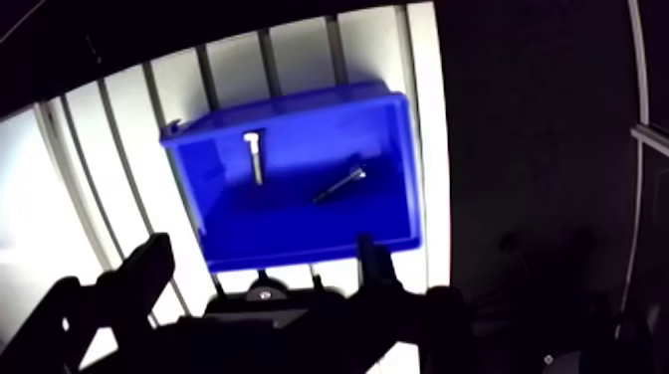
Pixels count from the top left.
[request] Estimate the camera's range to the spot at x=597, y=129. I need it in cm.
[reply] The camera is 118.9 cm from the spot at x=597, y=129.
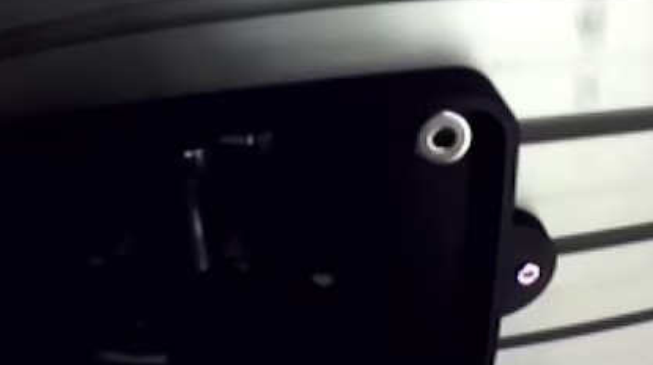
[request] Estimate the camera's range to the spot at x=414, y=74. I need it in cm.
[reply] The camera is 16.6 cm from the spot at x=414, y=74.
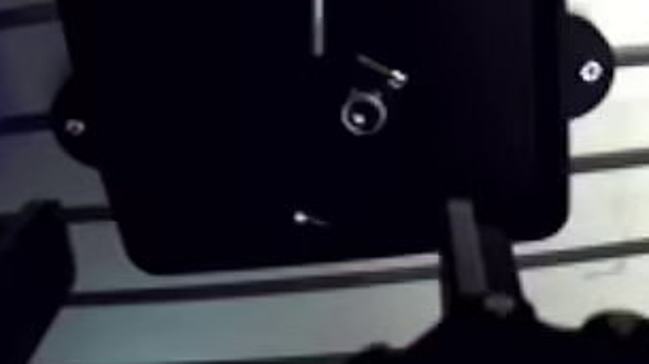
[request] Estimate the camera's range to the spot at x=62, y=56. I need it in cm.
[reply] The camera is 34.4 cm from the spot at x=62, y=56.
